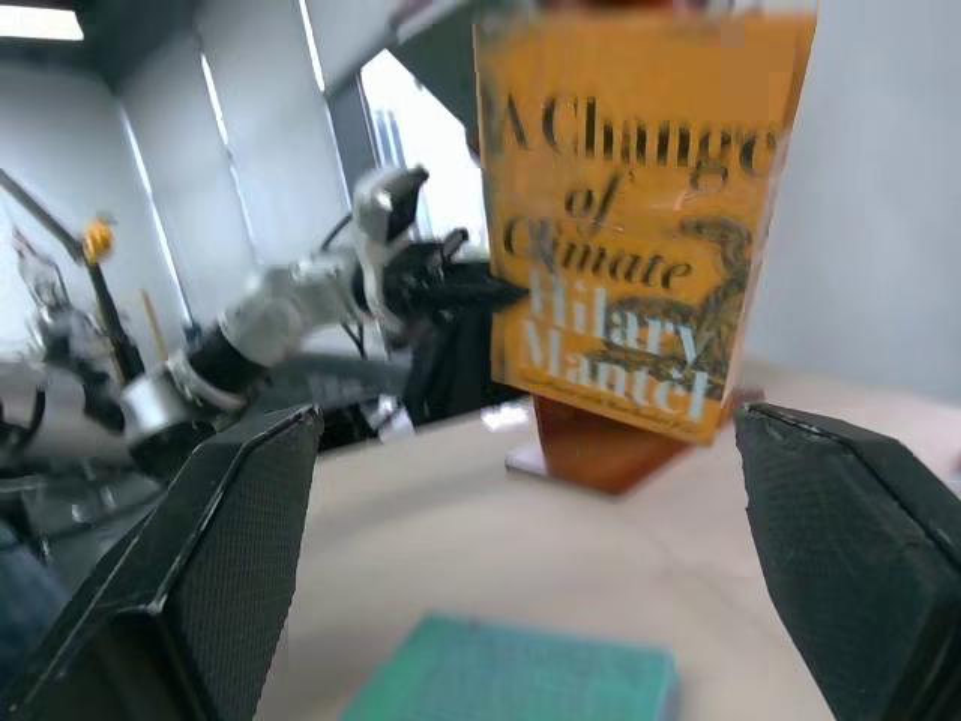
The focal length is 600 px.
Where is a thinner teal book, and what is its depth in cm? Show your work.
Pixel: (458, 669)
Edges: (382, 668), (674, 668)
Apparent size = 674 - 382 = 292 px
Real size ≈ 15.1 cm
Distance = focal length * real size / apparent size = 600 * 15.1 / 292 = 31.0 cm
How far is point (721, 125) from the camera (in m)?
0.296
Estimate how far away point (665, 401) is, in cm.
38.0
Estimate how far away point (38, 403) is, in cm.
38.5
